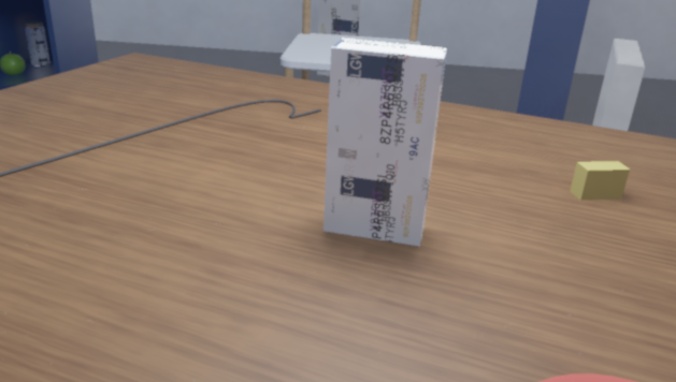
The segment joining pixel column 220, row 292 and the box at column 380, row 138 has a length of 17.7 centimetres.
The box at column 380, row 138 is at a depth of 48.6 centimetres.
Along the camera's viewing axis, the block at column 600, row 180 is 61.5 centimetres out.
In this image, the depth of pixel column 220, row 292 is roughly 44.6 centimetres.
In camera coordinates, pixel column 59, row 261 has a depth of 47.4 centimetres.
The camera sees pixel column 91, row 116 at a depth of 78.4 centimetres.
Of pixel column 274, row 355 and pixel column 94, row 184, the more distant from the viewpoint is pixel column 94, row 184.
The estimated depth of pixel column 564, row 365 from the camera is 39.1 centimetres.
